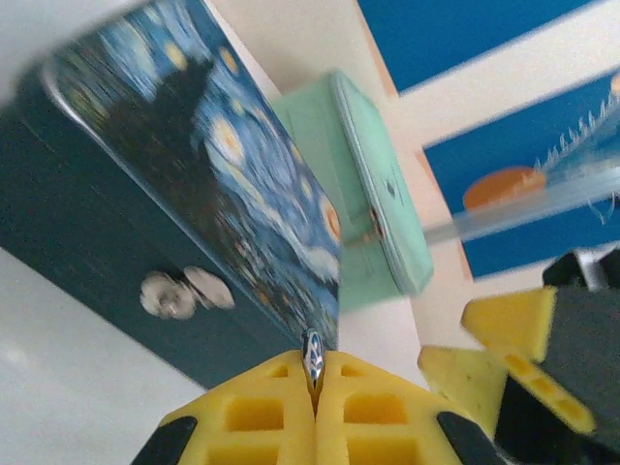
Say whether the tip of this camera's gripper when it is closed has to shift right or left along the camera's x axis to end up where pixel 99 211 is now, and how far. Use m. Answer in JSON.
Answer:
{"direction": "left", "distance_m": 0.070}

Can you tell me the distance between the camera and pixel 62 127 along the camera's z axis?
0.102m

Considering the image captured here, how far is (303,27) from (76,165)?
420 mm

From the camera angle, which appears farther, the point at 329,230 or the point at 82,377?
the point at 329,230

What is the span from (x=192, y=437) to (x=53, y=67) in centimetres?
10.0

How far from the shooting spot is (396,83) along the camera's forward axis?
0.540 meters

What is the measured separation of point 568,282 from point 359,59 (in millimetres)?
383

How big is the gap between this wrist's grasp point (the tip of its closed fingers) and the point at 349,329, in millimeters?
348

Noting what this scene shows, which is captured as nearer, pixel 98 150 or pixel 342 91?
pixel 98 150

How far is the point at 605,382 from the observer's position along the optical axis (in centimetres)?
14.1

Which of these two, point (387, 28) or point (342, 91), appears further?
point (387, 28)

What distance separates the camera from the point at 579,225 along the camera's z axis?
29.35 inches

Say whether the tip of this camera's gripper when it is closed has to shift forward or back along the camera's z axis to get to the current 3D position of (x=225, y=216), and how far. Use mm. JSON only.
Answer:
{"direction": "forward", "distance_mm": 56}

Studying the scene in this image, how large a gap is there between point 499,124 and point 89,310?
64.5cm

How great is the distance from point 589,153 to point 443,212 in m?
0.280

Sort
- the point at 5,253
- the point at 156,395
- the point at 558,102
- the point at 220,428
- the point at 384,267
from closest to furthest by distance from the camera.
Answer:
the point at 220,428
the point at 5,253
the point at 156,395
the point at 384,267
the point at 558,102

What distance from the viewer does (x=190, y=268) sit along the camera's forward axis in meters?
0.139

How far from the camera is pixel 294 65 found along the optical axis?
1.638 feet

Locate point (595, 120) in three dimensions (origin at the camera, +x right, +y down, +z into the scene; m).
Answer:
(0.475, -0.186, 0.629)

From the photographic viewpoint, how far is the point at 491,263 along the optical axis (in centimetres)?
79.5

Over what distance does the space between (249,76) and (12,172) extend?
13.4 cm

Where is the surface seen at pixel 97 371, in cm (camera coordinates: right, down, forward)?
(-9.1, 5.9, 16.0)

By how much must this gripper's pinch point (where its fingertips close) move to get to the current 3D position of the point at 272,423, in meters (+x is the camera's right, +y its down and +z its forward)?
(-0.009, 0.001, -0.023)

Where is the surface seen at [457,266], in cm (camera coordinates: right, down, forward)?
(32.0, 7.6, 82.6)

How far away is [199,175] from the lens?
143mm

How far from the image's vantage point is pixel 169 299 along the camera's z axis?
152mm

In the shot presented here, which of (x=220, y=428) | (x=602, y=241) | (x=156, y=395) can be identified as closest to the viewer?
(x=220, y=428)
